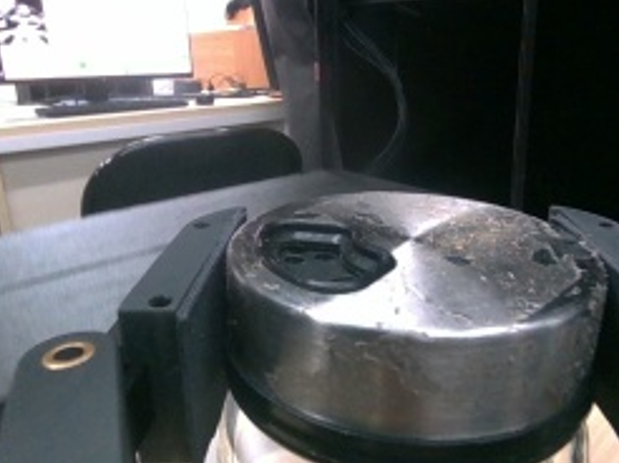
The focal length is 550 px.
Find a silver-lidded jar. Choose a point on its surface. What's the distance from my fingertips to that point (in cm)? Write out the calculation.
Where the fingertips would meet: pixel (391, 248), depth ≈ 11.4 cm
Silver-lidded jar: pixel (416, 300), depth ≈ 7.1 cm
Ahead = object depth − fingertip depth = 7.1 − 11.4 = -4.3 cm
Right of the fingertips ≈ 0.0 cm
Down from the fingertips ≈ 0.4 cm
Straight-line distance = √(ahead² + right² + down²) = √((-4.3)² + 0.0² + 0.4²) = 4.3 cm
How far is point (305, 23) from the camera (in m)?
1.558
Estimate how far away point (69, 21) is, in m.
1.744
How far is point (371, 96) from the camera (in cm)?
169.8
